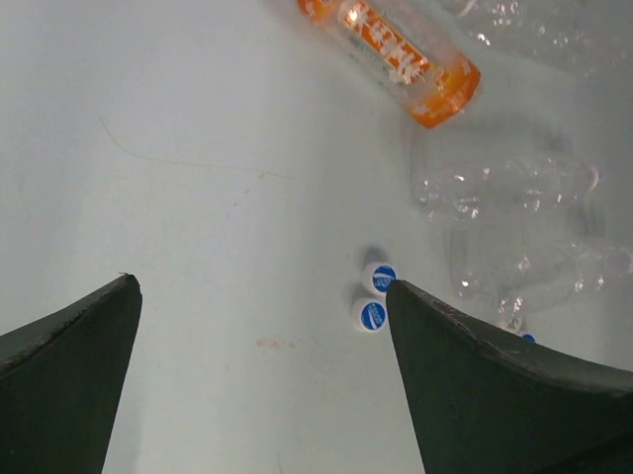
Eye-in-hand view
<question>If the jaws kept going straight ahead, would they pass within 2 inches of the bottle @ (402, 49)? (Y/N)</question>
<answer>N</answer>
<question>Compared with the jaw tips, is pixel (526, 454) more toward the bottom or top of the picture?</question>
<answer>bottom</answer>
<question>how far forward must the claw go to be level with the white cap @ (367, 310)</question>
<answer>approximately 10.7 centimetres</answer>
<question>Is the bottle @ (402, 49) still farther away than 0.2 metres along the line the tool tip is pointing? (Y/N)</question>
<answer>Y</answer>
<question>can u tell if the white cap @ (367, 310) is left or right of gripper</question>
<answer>right</answer>
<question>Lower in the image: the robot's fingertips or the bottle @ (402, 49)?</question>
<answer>the robot's fingertips</answer>
